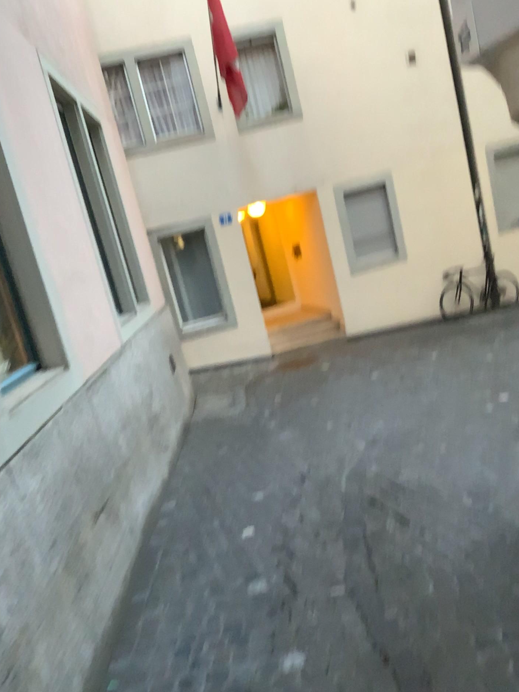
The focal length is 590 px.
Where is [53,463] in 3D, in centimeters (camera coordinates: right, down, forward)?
(-94, 54, 268)

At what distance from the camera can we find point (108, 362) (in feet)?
13.6

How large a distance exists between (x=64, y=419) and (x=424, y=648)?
1.93m

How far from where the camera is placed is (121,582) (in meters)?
3.28

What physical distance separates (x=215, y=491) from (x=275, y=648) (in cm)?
230

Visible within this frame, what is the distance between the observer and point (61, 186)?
4133mm

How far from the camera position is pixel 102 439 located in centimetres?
358

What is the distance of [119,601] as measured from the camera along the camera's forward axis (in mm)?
3136

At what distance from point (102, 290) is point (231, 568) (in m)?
2.45

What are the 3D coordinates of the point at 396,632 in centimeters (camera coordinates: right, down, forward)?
(58, 120, 249)

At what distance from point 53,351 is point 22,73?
5.74 feet

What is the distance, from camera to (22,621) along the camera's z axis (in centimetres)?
207

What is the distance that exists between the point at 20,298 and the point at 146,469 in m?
1.91

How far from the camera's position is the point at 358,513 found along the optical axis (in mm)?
3835

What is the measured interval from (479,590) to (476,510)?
87 cm

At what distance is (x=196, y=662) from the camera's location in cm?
257

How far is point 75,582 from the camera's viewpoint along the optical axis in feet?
8.48

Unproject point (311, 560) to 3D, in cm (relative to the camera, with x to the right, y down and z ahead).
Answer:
(29, 121, 334)
